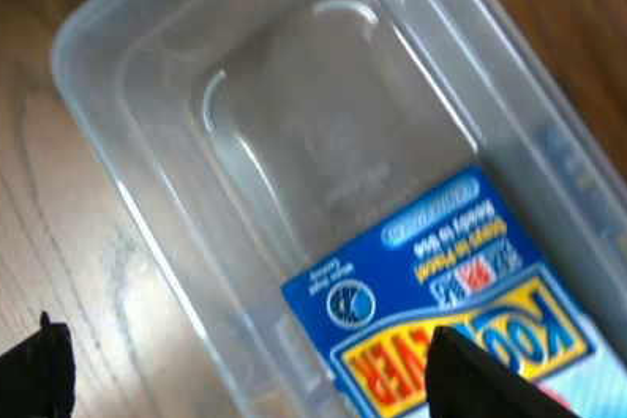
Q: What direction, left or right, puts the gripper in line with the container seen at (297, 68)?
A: Looks like right.
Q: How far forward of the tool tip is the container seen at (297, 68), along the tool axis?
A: The container seen at (297, 68): 18.9 centimeters.
